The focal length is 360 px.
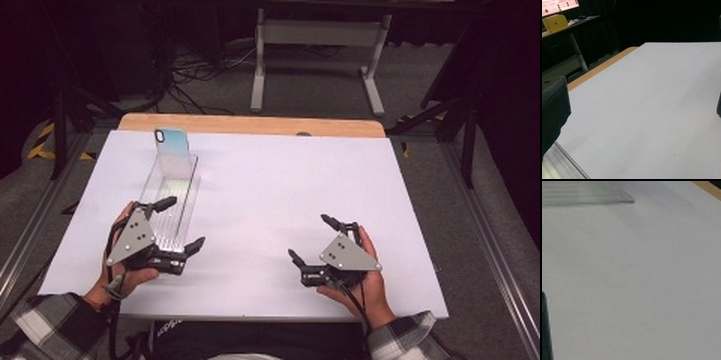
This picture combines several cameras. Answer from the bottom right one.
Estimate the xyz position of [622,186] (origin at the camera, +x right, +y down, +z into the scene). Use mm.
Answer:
(-9, -97, 428)

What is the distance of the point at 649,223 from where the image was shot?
0.396 m

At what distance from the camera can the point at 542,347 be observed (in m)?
0.082

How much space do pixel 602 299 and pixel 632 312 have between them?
0.024 m

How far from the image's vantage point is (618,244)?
13.44 inches

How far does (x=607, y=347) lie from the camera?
23.4cm

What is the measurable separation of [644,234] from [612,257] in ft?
0.209

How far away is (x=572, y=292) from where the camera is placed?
0.269m

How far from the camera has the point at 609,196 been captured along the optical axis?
41.6cm

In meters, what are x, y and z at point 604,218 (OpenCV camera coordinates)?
(-0.026, -0.053, 0.376)

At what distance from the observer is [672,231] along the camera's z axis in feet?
1.301

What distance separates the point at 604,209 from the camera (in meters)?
0.392

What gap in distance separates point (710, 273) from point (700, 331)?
9.1 centimetres

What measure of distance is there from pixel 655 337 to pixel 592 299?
54mm

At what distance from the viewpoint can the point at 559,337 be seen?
231 mm

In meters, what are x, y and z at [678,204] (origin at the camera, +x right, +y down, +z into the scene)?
(0.062, -0.084, 0.463)
